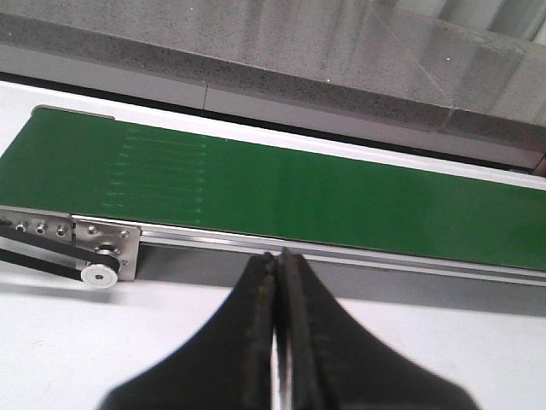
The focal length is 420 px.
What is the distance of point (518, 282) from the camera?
1.421 feet

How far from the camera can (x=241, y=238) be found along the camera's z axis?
1.185 feet

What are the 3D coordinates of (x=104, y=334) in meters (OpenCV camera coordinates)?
(-0.135, 0.118, 0.336)

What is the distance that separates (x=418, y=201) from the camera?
1.522 feet

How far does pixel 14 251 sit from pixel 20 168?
2.84 inches

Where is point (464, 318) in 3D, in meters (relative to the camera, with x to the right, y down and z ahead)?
(0.201, 0.138, 0.443)

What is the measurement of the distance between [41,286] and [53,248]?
0.060 meters

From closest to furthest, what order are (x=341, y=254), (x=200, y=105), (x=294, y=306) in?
(x=294, y=306), (x=341, y=254), (x=200, y=105)

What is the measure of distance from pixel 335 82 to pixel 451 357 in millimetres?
389

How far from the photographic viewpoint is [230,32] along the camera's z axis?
673 mm

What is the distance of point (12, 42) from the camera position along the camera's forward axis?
0.554 metres

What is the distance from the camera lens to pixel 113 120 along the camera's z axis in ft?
1.467

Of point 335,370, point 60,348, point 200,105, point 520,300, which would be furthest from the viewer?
point 200,105

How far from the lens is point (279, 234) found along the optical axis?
0.372 meters

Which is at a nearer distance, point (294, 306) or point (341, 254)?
point (294, 306)

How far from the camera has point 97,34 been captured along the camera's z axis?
551 millimetres

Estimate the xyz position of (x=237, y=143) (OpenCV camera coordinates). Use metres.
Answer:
(-0.041, -0.047, 0.469)

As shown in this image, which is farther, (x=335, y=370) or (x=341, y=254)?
(x=341, y=254)

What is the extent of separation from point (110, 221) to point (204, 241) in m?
0.077

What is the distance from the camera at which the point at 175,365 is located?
65 millimetres

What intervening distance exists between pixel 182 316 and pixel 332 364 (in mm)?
326

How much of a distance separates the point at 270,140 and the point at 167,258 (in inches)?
10.86

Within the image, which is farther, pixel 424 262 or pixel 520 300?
pixel 520 300
